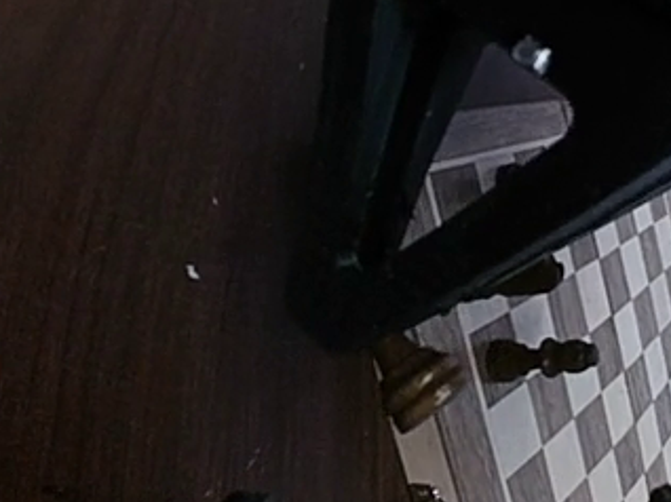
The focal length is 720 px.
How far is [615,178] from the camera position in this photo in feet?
0.28

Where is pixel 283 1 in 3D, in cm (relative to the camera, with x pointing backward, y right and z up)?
(-25.0, -2.0, 9.0)

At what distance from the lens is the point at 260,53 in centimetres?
23.9

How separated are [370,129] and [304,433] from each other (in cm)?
14.5

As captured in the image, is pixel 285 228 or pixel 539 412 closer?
pixel 285 228

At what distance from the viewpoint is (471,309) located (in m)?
0.26

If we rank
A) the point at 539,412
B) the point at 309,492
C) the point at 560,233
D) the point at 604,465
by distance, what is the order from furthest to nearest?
the point at 604,465, the point at 539,412, the point at 309,492, the point at 560,233

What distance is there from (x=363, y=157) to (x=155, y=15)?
5.04 inches

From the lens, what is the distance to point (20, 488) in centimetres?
16.6

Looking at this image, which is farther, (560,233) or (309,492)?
(309,492)

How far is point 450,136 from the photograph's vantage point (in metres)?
0.27

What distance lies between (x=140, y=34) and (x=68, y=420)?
0.371ft

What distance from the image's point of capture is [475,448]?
0.832 ft

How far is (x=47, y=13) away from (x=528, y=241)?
0.15 m

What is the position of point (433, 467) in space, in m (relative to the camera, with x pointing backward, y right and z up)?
(-0.251, 0.033, -0.079)

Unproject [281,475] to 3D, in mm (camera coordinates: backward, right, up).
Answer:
(-223, -18, -72)

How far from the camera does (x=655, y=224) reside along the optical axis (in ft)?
1.33

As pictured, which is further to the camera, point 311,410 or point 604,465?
point 604,465

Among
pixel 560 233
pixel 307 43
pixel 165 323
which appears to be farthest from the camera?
pixel 307 43

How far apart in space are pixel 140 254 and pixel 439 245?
11.8 centimetres

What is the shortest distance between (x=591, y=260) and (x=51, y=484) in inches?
10.39

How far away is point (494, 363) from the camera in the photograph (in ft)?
0.86

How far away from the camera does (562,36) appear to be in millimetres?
83
